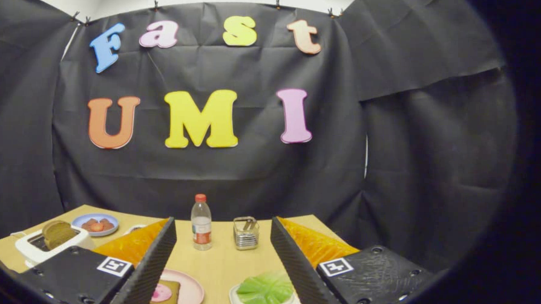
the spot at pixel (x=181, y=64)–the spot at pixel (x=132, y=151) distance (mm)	578
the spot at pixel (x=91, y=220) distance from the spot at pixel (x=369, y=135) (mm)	1425
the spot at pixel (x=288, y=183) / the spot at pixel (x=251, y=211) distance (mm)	255
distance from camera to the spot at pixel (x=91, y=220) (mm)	471
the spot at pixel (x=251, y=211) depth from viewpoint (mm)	980
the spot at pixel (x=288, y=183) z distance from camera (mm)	1031
